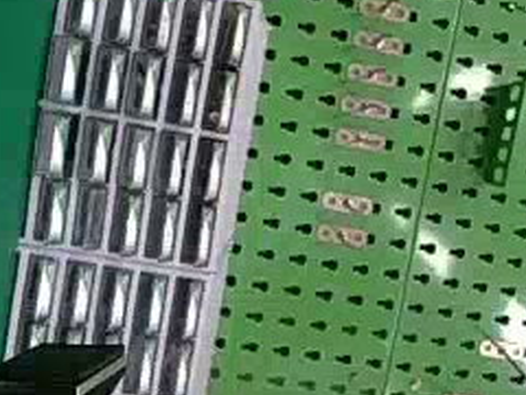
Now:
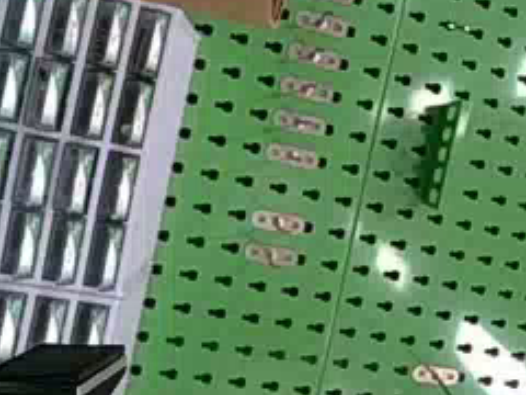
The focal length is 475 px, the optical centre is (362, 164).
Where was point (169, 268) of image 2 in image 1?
[248, 248]
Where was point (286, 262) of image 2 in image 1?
[356, 241]
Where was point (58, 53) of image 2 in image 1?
[152, 48]
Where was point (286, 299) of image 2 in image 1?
[356, 277]
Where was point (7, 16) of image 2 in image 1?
[107, 16]
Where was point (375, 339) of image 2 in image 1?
[443, 314]
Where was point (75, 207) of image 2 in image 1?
[172, 189]
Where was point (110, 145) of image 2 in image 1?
[201, 132]
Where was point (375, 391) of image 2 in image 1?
[444, 365]
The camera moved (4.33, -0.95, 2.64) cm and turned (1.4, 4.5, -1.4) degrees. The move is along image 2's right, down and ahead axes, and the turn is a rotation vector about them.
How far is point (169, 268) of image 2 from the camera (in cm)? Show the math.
Match in image 1: (248, 248)
Lens distortion: small
With the camera's turn undone = (248, 248) rotated by (-1.4, -4.5, 1.4) degrees = (205, 259)
Shift in x = 205 - 169 = 36 px
Pixels from centre = 205 - 362 = -157 px
Depth = (focal length · move right - pixels from centre · move ahead) / shift = (475 · 4.33 - (-157) · 2.64) / 36 = (2056.75 - (-414.48)) / 36 = 2471.23 / 36 = 68.6 cm
